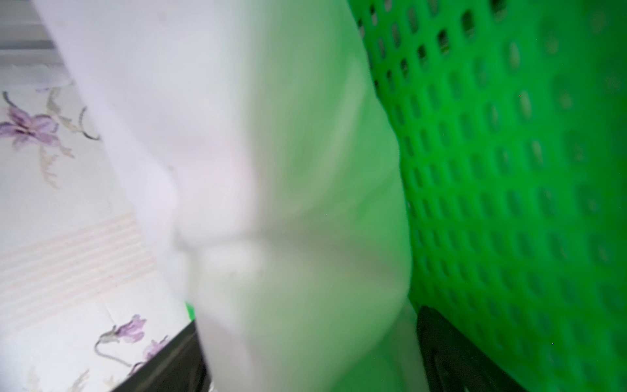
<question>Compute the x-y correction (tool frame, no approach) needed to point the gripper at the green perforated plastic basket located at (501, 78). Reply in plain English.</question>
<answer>Move the gripper 4.4 centimeters to the right and 8.8 centimeters up.</answer>
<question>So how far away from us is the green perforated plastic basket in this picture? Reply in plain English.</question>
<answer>It's roughly 5.3 centimeters from the lens.</answer>
